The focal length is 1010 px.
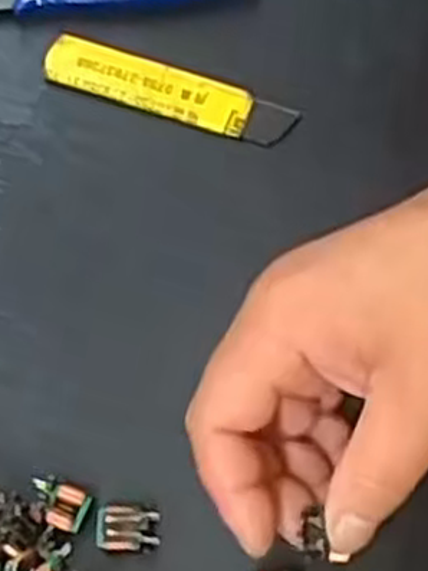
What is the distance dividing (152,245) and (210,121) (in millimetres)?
54

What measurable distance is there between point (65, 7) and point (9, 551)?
8.22 inches

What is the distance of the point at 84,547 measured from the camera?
31.9cm

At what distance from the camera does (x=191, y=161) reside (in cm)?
38.0

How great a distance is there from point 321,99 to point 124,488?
0.167m

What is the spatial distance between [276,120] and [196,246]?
0.197 ft

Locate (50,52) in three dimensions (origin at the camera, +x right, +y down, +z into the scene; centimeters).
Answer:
(-6.3, -8.9, 39.0)

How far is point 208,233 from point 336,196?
1.97 inches

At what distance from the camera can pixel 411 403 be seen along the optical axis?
0.276 m

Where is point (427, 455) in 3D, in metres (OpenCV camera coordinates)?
(0.059, 0.047, 0.279)

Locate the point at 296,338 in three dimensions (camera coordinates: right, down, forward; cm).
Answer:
(2.3, 1.5, 27.6)

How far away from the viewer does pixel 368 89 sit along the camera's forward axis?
39.6 cm

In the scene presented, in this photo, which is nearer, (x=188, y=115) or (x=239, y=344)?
(x=239, y=344)

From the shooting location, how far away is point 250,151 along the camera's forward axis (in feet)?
1.255

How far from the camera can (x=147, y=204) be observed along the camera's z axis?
375mm

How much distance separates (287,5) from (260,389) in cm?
19.5

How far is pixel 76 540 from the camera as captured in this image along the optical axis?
0.320 m

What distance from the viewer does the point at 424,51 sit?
403 millimetres

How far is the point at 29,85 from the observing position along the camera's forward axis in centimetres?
39.0

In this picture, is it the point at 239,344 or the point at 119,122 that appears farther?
the point at 119,122
